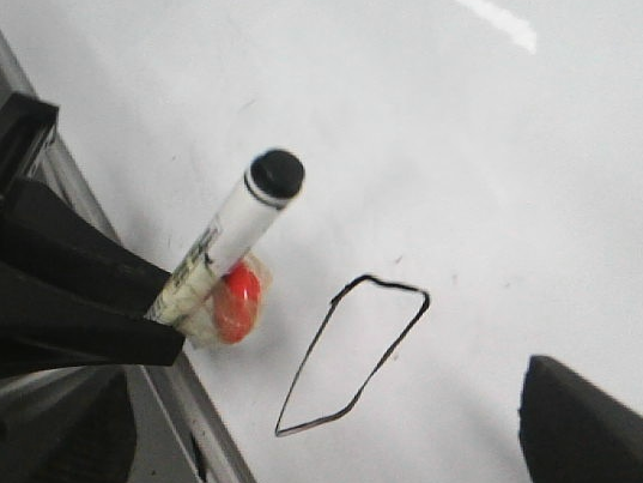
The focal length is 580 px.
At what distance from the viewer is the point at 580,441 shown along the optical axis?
0.092 m

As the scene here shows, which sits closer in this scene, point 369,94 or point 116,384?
point 116,384

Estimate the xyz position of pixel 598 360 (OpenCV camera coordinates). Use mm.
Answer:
(85, 36, 180)

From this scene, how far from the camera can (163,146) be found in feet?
1.111

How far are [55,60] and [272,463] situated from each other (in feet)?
1.085

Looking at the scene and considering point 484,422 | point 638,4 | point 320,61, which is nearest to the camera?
point 638,4

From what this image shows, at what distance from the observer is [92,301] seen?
201 millimetres

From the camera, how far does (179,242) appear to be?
1.069ft

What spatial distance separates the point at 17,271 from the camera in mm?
189

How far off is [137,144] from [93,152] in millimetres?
52

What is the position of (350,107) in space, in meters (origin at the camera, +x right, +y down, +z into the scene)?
(0.012, -0.057, 0.248)

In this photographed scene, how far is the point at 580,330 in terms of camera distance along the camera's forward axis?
0.603ft

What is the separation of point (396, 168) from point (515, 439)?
0.352 feet

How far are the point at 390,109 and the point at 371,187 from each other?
1.25 inches

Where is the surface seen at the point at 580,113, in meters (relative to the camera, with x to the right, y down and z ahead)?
(0.082, -0.041, 0.186)

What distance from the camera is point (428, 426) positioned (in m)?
0.218

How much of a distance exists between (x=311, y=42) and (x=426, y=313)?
5.18 inches

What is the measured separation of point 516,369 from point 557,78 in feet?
0.317

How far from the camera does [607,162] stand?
18.0cm

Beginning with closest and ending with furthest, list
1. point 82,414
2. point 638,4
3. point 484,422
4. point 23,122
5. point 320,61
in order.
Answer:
point 82,414 → point 638,4 → point 484,422 → point 23,122 → point 320,61

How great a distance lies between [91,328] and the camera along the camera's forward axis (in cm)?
19.8

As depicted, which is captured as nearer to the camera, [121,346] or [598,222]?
[598,222]
